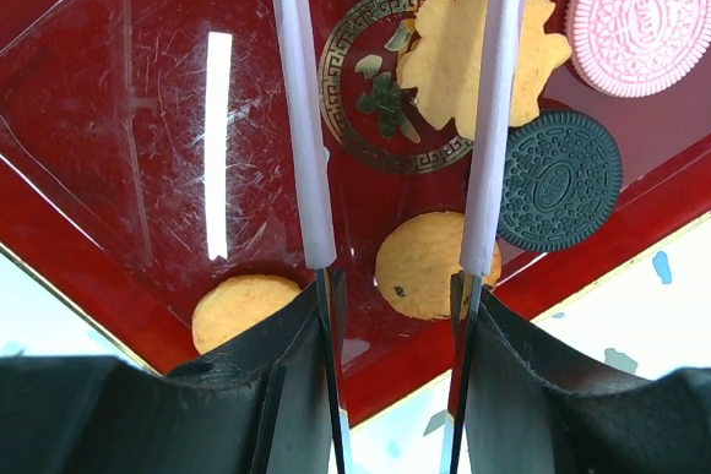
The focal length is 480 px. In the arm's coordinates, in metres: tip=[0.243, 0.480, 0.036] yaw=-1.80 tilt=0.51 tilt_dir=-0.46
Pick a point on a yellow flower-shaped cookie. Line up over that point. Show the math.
Yellow flower-shaped cookie: at (443, 66)
Where the gripper would land: (392, 260)
Error right in the image ≈ 0.013 m
Error up in the image ≈ 0.063 m
Image right, in the arm's axes = (cos(yaw), sin(yaw)) = (cos(-1.80), sin(-1.80)) = (-0.227, -0.974)
Image up, in the arm's axes = (-sin(yaw), cos(yaw)) = (0.974, -0.227)
Move = error right × image right + error up × image up = 0.013 × (-0.227, -0.974) + 0.063 × (0.974, -0.227) = (0.058, -0.027) m
Target = tip + move = (0.243, 0.480) + (0.058, -0.027) = (0.301, 0.453) m
Distance to move = √(0.058² + (-0.027)²) = 0.064 m
Lined up before moving (within 0.02 m)? 0.064 ≥ 0.02, so no
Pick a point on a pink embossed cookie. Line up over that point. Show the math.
Pink embossed cookie: at (644, 11)
Where the gripper would land: (392, 260)
Error right in the image ≈ 0.071 m
Error up in the image ≈ 0.077 m
Image right, in the arm's axes = (cos(yaw), sin(yaw)) = (cos(-1.80), sin(-1.80)) = (-0.227, -0.974)
Image up, in the arm's axes = (-sin(yaw), cos(yaw)) = (0.974, -0.227)
Move = error right × image right + error up × image up = 0.071 × (-0.227, -0.974) + 0.077 × (0.974, -0.227) = (0.059, -0.087) m
Target = tip + move = (0.243, 0.480) + (0.059, -0.087) = (0.302, 0.393) m
Distance to move = √(0.059² + (-0.087)²) = 0.105 m
Lined up before moving (within 0.02 m)? 0.105 ≥ 0.02, so no
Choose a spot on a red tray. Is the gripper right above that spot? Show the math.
Red tray: at (118, 4)
Where the gripper would land: (392, 260)
Error right in the image ≈ -0.074 m
Error up in the image ≈ 0.078 m
Image right, in the arm's axes = (cos(yaw), sin(yaw)) = (cos(-1.80), sin(-1.80)) = (-0.227, -0.974)
Image up, in the arm's axes = (-sin(yaw), cos(yaw)) = (0.974, -0.227)
Move = error right × image right + error up × image up = -0.074 × (-0.227, -0.974) + 0.078 × (0.974, -0.227) = (0.093, 0.054) m
Target = tip + move = (0.243, 0.480) + (0.093, 0.054) = (0.336, 0.534) m
Distance to move = √(0.093² + 0.054²) = 0.108 m
Lined up (within 0.02 m)? 0.108 ≥ 0.02, so no
